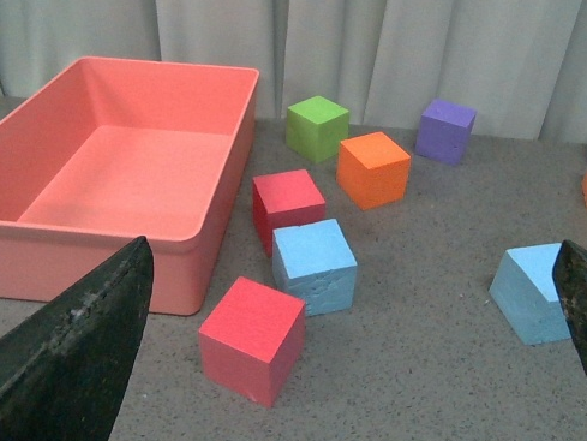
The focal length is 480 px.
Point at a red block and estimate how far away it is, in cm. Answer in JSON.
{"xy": [253, 332], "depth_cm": 34.1}
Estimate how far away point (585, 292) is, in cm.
8.9
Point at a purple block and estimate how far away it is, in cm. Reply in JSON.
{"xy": [445, 125], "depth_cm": 62.4}
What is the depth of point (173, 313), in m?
0.416
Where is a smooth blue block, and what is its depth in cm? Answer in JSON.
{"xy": [312, 260], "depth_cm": 40.7}
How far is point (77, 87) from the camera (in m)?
0.615
